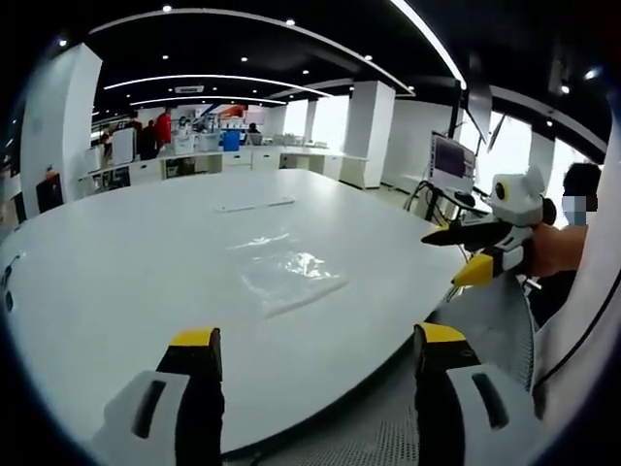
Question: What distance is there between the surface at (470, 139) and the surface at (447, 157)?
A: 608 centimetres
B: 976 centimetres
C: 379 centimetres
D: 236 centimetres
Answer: C

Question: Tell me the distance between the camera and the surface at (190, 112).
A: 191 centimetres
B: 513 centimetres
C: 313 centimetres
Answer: B

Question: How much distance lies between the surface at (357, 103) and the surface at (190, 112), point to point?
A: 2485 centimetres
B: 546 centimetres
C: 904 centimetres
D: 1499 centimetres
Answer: B

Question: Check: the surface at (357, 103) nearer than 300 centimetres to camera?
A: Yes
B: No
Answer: B

